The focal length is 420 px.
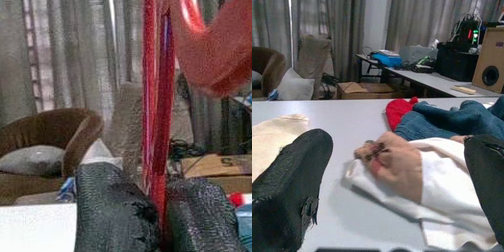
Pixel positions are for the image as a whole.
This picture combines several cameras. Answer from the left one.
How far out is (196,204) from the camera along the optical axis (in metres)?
0.08

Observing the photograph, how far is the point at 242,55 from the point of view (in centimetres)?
5.0

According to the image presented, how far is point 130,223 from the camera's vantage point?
0.07 metres

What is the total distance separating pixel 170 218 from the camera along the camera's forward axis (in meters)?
0.08

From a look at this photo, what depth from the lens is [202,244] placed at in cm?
6.5

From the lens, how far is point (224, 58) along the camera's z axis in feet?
0.17

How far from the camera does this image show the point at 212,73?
56 millimetres

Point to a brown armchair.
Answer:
(39, 143)

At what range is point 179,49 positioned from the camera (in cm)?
6.5
